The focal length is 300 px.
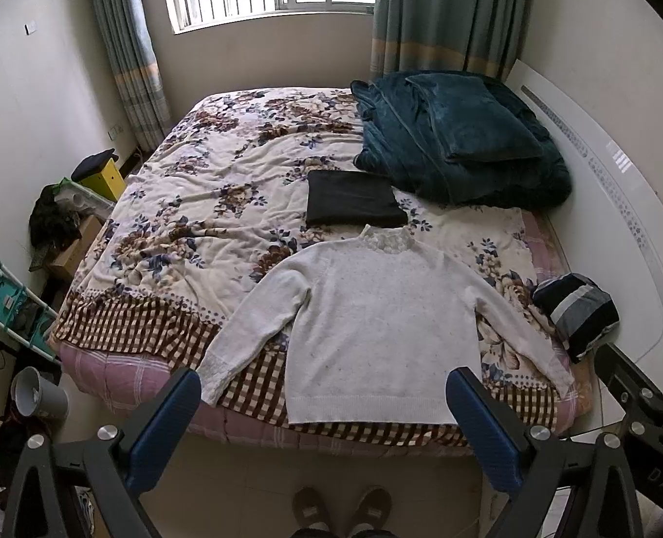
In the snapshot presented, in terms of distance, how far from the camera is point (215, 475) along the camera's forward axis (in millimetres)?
833

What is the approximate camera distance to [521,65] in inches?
45.25

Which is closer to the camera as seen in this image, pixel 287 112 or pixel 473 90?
pixel 473 90

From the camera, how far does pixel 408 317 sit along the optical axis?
72.6 centimetres

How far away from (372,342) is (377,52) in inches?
64.60

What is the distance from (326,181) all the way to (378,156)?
0.789ft

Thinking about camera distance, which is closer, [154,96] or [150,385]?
[150,385]

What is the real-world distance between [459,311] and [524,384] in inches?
10.80

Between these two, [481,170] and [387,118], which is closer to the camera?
[481,170]

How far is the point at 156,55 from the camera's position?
145.5cm

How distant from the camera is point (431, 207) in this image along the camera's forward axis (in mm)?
977

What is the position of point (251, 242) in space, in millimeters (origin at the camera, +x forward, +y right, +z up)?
(868, -237, 81)

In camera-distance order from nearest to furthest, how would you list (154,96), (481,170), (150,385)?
1. (150,385)
2. (481,170)
3. (154,96)

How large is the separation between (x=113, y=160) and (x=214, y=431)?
1.84m

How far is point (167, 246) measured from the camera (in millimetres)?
847

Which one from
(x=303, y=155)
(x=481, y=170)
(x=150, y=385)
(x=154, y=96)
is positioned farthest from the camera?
(x=154, y=96)

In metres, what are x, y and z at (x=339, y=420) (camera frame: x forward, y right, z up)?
(0.569, 0.019, -0.317)

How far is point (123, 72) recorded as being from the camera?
1365 millimetres

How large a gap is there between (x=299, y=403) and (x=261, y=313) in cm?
24.6

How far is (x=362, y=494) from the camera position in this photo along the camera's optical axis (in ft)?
2.67

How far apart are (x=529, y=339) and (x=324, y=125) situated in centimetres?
117.1

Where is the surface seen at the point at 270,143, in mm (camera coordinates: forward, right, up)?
(1173, -253, 534)

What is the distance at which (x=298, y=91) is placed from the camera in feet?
4.94
